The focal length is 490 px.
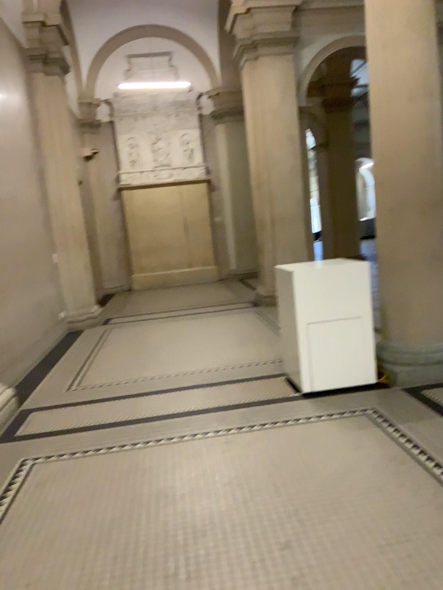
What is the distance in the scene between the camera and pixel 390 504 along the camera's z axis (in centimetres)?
233

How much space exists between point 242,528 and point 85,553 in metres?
0.72

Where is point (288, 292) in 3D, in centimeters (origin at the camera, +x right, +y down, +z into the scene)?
(52, 0, 383)

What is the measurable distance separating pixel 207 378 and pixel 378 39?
10.2 ft

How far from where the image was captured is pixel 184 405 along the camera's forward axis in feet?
12.8

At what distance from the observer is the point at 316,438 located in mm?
3105

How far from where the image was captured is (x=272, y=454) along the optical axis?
2957mm

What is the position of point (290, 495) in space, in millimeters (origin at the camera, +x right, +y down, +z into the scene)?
(347, 1027, 2488)

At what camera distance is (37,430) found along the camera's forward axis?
145 inches

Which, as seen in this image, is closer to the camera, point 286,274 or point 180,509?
point 180,509

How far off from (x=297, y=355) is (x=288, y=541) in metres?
1.84

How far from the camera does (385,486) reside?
98.0 inches

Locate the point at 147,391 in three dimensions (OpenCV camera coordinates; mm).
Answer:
(-656, 866, 4305)

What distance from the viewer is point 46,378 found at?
16.2ft

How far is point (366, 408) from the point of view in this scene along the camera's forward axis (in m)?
3.49

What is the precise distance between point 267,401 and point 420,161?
2.19 m

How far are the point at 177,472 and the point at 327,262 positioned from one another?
1936mm

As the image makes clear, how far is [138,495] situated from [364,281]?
2.29 metres

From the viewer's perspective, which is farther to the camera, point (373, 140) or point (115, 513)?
point (373, 140)

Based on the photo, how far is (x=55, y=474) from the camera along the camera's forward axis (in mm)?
2986
